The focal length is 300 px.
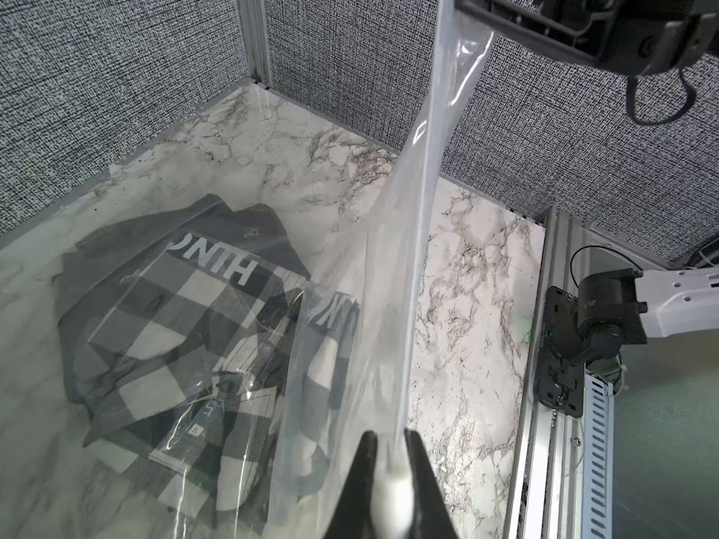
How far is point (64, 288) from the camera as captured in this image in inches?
15.38

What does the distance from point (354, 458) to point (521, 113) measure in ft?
2.044

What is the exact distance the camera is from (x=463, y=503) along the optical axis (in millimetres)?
337

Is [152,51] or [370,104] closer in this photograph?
[152,51]

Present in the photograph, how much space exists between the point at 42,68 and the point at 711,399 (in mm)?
1107

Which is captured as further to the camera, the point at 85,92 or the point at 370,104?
the point at 370,104

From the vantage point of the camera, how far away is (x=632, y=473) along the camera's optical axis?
14.77 inches

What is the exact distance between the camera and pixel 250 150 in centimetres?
55.0

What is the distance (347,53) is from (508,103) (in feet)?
1.060

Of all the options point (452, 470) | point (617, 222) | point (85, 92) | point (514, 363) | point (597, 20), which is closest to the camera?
point (597, 20)

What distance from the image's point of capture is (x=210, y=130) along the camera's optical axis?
0.558 m

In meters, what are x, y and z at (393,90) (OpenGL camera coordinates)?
(0.072, 0.336, -0.607)

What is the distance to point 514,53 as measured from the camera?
475mm

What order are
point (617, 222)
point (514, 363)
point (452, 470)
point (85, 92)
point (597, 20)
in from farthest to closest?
1. point (617, 222)
2. point (85, 92)
3. point (514, 363)
4. point (452, 470)
5. point (597, 20)

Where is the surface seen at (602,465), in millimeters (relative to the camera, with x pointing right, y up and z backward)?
(328, -248, -376)

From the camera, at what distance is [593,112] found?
478mm

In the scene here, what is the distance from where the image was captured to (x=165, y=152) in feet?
1.701

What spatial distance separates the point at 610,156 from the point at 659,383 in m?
0.371

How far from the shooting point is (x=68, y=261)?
407 mm

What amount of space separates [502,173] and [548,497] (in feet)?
1.731

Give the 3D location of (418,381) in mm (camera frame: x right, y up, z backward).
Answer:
(81, -141, -396)

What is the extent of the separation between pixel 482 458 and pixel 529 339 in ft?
0.613

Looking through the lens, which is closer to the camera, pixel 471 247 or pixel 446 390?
pixel 446 390
